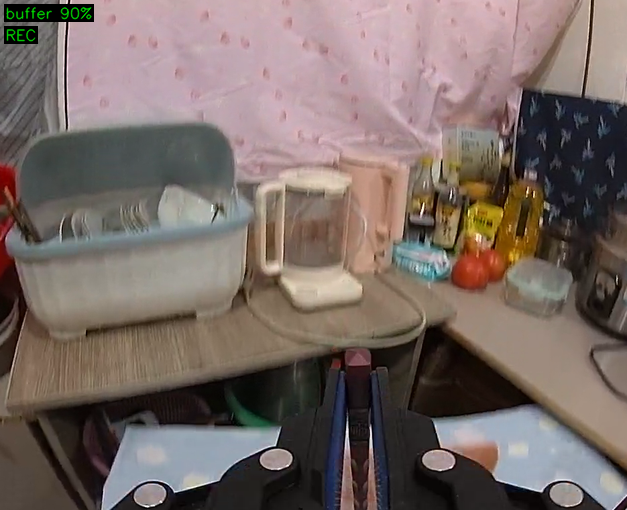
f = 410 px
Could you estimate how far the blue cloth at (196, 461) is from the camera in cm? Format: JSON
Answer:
{"estimate_cm": 47.4}
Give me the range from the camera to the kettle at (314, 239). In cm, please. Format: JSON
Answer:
{"estimate_cm": 76.6}
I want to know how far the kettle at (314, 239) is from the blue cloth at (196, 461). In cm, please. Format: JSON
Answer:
{"estimate_cm": 44.2}
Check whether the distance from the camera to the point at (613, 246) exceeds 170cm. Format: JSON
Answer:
{"estimate": false}
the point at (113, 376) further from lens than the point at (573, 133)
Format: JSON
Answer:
{"estimate": false}
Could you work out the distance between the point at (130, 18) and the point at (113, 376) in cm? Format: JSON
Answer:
{"estimate_cm": 63.3}
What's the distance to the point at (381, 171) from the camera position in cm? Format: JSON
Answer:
{"estimate_cm": 80.5}
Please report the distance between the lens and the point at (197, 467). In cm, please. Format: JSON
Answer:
{"estimate_cm": 46.4}
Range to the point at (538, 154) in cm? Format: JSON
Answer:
{"estimate_cm": 114.8}
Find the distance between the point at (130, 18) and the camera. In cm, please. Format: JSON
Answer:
{"estimate_cm": 63.9}
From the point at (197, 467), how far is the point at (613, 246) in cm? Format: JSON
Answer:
{"estimate_cm": 85.9}
